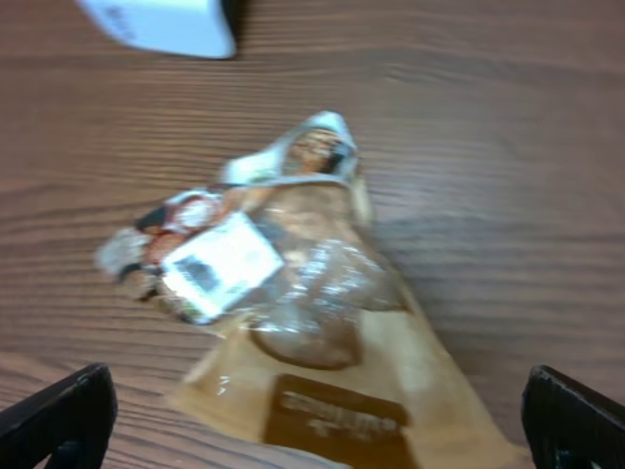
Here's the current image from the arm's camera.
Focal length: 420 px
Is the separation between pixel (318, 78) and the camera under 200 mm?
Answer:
Nope
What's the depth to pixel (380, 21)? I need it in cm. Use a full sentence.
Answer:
In camera coordinates, pixel (380, 21) has a depth of 26.2 cm.
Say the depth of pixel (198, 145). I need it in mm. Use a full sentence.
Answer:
The range from the camera to pixel (198, 145) is 277 mm.
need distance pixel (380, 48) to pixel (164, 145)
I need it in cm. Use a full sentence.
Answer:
A string stretched from pixel (380, 48) to pixel (164, 145) would measure 15.3 cm.
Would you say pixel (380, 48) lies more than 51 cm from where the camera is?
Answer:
Nope
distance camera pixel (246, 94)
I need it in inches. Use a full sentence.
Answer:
The depth of pixel (246, 94) is 10.8 in.
